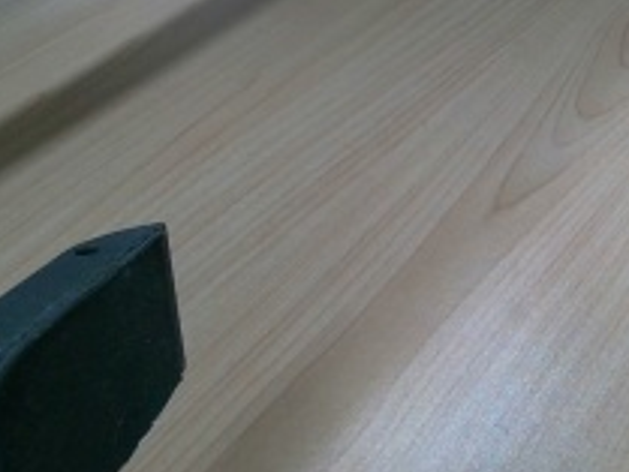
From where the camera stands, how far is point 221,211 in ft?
0.674

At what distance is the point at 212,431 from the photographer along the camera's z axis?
0.150 m

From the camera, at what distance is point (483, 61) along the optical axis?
0.223 m

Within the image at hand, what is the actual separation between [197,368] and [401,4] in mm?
181

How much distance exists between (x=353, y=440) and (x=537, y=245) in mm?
66

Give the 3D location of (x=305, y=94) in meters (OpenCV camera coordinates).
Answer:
(-0.002, -0.052, 0.241)

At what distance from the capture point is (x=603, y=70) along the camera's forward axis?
200 millimetres

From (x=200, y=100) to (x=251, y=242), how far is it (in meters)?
0.090

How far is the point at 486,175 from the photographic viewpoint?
18.2cm

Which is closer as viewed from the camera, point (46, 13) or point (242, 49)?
point (242, 49)

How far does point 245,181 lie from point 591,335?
0.389 feet

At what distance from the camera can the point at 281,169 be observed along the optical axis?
21.2cm

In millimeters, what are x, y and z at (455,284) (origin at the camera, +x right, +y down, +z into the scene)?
(35, 12, 158)

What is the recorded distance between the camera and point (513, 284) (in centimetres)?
15.2

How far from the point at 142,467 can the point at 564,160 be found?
13.1 centimetres

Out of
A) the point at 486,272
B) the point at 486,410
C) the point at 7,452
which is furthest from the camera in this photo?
the point at 486,272

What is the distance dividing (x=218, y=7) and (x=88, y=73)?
67 mm

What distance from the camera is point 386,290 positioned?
0.163 metres

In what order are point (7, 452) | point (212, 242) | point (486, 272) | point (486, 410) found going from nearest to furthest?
1. point (7, 452)
2. point (486, 410)
3. point (486, 272)
4. point (212, 242)

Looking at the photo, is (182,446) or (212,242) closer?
(182,446)

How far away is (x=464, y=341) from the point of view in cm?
14.5

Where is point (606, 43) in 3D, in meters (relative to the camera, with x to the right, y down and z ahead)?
(0.101, -0.067, 0.211)

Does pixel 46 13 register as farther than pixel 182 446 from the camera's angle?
Yes
